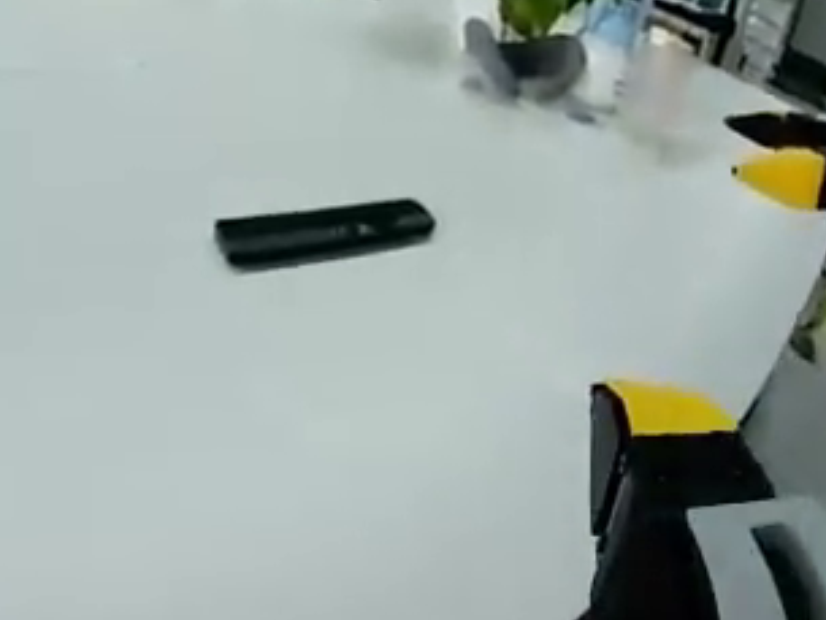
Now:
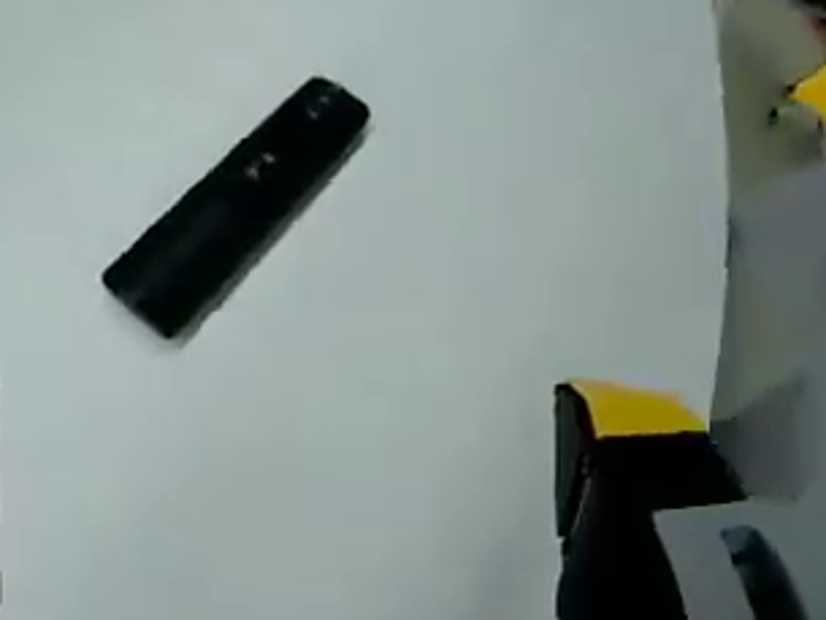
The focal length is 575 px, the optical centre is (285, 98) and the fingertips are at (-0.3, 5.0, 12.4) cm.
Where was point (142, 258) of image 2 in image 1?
[248, 229]
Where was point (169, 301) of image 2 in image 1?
[252, 257]
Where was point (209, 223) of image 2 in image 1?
[300, 236]
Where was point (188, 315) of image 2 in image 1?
[257, 263]
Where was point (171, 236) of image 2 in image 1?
[271, 230]
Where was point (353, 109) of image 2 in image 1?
[426, 221]
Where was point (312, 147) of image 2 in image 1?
[387, 226]
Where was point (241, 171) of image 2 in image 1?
[334, 222]
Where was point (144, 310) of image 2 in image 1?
[232, 256]
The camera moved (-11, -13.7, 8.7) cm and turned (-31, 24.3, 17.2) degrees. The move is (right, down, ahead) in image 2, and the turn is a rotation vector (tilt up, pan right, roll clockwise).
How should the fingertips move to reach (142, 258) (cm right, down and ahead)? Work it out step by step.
Match in image 1: (248, 229)
Lens distortion: small
Corrected for the turn = (248, 229) rotated by (31, -24.3, -17.2) degrees = (-30, -46)
Disparity in y = -46 - 258 = -304 px
Pixels from centre = -46 - 98 = -144 px
Depth = (focal length × move down - pixels from centre × move ahead) / disparity = (575 × (-13.7) - (-144) × 8.7) / (-304) = (-7877.5 - (-1252.8)) / (-304) = -6624.7 / (-304) = 21.8 cm
Right of the camera ≈ -5.7 cm
Down from the camera ≈ 6.4 cm
From the fingertips = (right, down, depth) - fingertips = (-5.7, 6.4, 21.8) - (-0.3, 5.0, 12.4) = (-5.4, 1.4, 9.4) cm
If I closed now, would that point be between the fingertips? no
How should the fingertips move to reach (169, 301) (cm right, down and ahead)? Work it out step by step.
Match in image 1: (252, 257)
Lens distortion: small
Corrected for the turn = (252, 257) rotated by (31, -24.3, -17.2) degrees = (-11, -18)
Disparity in y = -18 - 301 = -319 px
Pixels from centre = -18 - 98 = -116 px
Depth = (focal length × move down - pixels from centre × move ahead) / disparity = (575 × (-13.7) - (-116) × 8.7) / (-319) = (-7877.5 - (-1009.2)) / (-319) = -6868.3 / (-319) = 21.5 cm
Right of the camera ≈ -4.6 cm
Down from the camera ≈ 8.1 cm
From the fingertips = (right, down, depth) - fingertips = (-4.6, 8.1, 21.5) - (-0.3, 5.0, 12.4) = (-4.3, 3.1, 9.1) cm
If I closed now, would that point be between the fingertips? no
